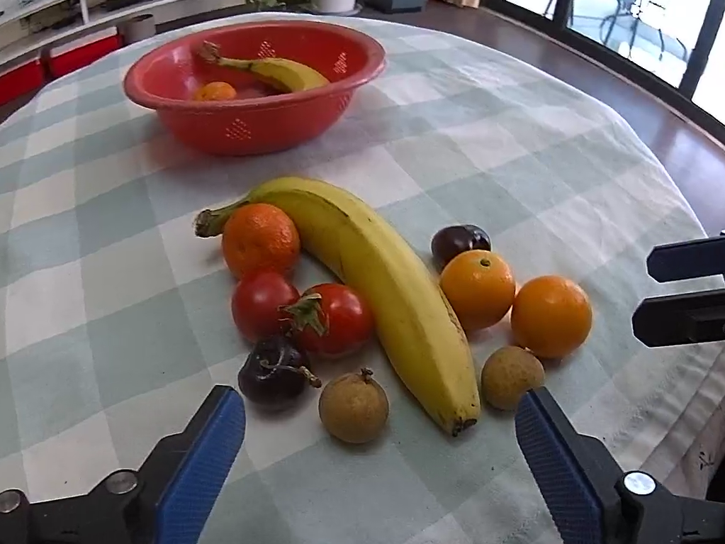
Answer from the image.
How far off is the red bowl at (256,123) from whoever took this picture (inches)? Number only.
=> 9.7
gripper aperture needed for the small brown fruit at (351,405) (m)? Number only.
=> 0.026
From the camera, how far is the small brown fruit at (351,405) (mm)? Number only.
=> 156
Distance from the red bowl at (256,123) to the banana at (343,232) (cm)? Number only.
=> 9.9
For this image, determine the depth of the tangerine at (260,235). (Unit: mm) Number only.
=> 200
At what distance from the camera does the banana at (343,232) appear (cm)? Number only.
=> 20.7
